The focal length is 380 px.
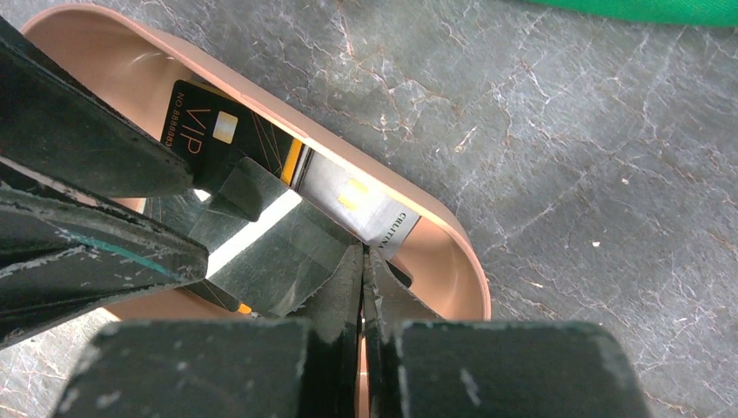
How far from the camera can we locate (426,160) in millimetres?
152

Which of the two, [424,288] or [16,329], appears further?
[424,288]

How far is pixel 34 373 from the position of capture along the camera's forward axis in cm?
21.5

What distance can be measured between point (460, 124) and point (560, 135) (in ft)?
0.122

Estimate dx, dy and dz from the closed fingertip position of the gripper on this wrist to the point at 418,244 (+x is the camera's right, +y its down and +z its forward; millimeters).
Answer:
(22, -3, 4)

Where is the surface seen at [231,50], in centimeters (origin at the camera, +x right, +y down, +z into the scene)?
(-5.8, -6.7, 15.8)

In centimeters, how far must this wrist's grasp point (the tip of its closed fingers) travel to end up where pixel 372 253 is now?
1.9

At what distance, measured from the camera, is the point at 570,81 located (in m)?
0.137

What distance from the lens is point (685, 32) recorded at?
0.128 metres

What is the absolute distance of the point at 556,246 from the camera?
0.149 m

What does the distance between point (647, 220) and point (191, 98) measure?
0.182 m

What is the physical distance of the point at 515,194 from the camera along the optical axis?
148 mm

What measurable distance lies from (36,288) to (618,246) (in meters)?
0.187

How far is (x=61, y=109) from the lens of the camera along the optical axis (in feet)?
0.362

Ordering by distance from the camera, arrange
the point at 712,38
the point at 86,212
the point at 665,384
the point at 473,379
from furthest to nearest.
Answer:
the point at 665,384
the point at 712,38
the point at 86,212
the point at 473,379

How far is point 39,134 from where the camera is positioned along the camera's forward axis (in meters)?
0.112

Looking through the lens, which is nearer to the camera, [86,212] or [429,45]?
[86,212]

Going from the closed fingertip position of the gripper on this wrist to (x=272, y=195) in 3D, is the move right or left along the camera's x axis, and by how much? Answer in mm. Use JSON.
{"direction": "left", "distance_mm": 36}

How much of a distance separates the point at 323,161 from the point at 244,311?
0.241 ft

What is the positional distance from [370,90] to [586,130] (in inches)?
3.28

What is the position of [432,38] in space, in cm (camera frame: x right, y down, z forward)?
(2.5, -6.5, 14.3)

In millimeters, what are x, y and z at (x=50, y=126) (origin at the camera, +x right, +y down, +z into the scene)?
(-95, -25, 112)

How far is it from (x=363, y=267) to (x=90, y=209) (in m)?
0.072

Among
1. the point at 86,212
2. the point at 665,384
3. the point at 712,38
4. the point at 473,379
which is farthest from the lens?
the point at 665,384

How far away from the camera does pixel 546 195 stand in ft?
0.480

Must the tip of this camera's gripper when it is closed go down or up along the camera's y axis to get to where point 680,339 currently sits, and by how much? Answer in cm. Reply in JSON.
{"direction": "down", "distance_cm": 3.4}

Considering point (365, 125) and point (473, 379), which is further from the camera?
point (365, 125)
